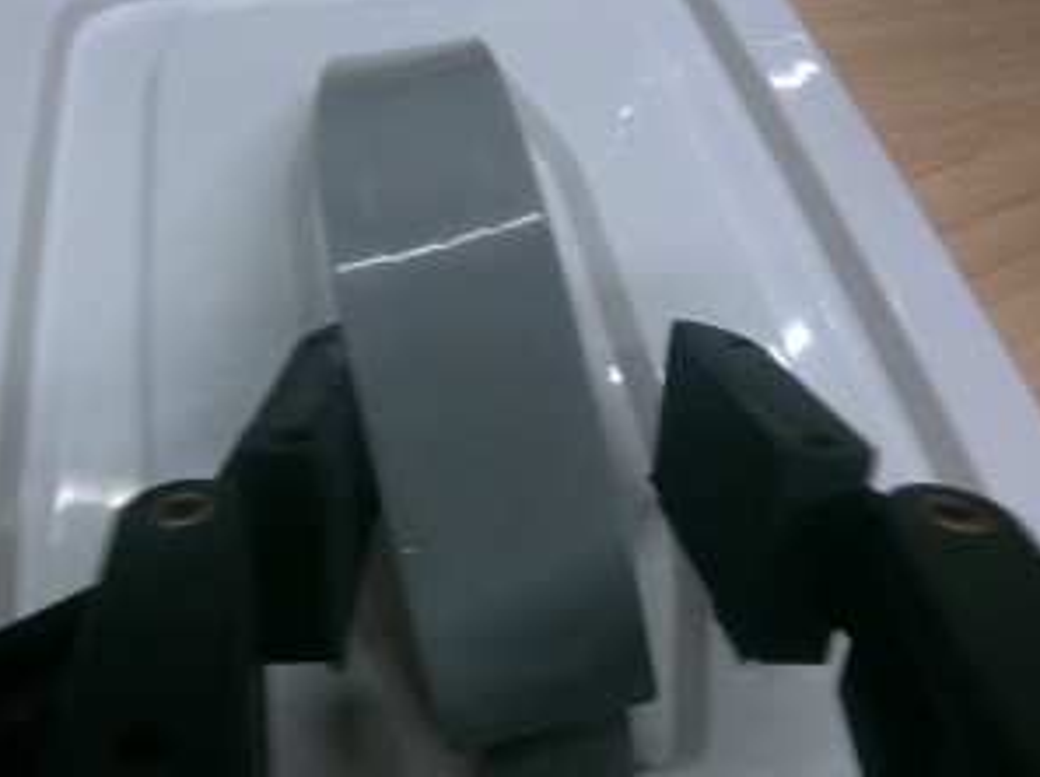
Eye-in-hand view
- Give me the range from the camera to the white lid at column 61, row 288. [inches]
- approximately 5.1 in
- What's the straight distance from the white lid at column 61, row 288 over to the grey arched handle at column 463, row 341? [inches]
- approximately 3.3 in
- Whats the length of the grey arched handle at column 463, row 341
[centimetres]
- approximately 8.1 cm
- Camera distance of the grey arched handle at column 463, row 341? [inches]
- approximately 3.3 in
